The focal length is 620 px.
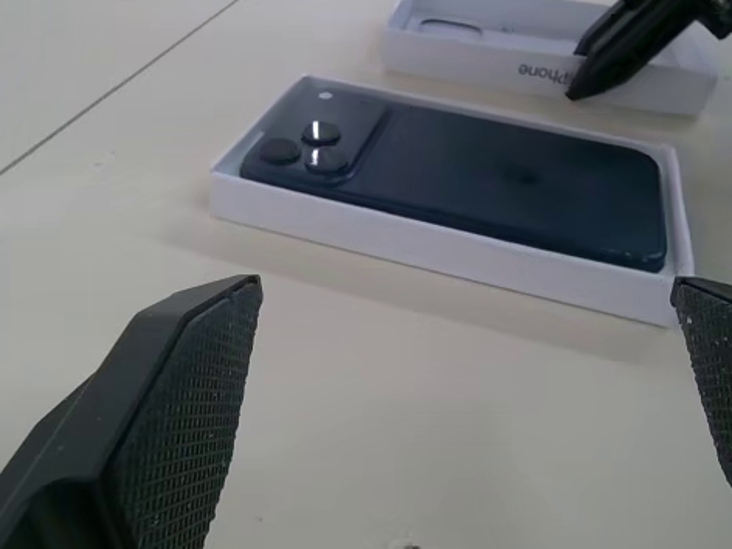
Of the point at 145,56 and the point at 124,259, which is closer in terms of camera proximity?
the point at 124,259

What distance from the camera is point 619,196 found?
0.762 feet

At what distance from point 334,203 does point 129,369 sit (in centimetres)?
15.6

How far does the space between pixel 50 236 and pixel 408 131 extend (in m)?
0.14

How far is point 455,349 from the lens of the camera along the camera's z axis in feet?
0.66

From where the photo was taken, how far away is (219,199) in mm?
237

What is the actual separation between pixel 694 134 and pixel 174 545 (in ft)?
1.12

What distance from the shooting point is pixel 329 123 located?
0.846 ft

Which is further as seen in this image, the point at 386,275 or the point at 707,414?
the point at 386,275

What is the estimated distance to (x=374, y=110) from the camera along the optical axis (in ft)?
0.89

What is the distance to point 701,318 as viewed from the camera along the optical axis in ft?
0.30

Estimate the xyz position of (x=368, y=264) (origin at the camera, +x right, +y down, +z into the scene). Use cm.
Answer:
(0.1, -0.4, 22.9)

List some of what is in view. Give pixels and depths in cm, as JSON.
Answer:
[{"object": "phone", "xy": [500, 174], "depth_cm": 23.8}]

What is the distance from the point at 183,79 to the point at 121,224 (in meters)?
0.12

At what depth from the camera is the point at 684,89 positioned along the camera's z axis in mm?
327

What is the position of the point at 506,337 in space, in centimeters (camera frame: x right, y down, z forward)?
(4.7, 2.1, 20.5)

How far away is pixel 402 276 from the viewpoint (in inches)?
8.85

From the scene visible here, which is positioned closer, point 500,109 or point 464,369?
point 464,369
